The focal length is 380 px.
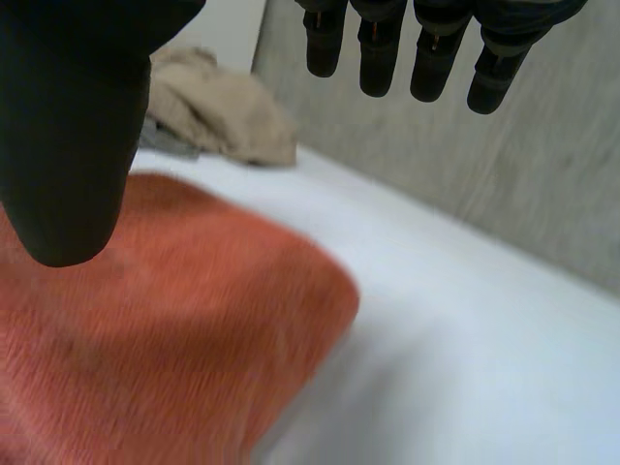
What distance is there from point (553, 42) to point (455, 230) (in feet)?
0.96

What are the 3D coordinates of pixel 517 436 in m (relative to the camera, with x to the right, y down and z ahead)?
(0.125, 0.122, 0.223)

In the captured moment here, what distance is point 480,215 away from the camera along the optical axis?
61.7cm

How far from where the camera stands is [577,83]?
513 millimetres

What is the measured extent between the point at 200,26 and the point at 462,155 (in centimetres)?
56.4

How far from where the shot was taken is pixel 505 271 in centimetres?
48.2

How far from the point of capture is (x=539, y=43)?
534 mm

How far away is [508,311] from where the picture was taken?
373 mm

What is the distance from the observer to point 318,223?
440mm

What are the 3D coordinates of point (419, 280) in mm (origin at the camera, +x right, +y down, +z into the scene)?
(112, 50, 377)

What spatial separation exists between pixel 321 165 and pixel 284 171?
0.500 ft

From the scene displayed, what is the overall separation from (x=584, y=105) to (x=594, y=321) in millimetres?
291

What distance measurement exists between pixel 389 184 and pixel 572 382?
18.51 inches

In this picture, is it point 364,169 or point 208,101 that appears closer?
point 208,101

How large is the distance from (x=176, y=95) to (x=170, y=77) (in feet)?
0.14

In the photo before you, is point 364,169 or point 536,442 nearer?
point 536,442

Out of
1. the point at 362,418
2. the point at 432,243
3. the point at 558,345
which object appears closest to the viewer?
the point at 362,418

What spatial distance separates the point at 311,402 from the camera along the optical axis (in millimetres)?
204

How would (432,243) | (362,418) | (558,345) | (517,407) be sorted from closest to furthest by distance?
(362,418), (517,407), (558,345), (432,243)

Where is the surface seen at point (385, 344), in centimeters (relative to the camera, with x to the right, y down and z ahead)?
(5.5, 8.1, 26.8)

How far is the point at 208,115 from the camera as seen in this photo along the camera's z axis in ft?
1.75

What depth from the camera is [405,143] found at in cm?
68.3

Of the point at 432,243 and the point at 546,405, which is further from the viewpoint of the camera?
the point at 432,243
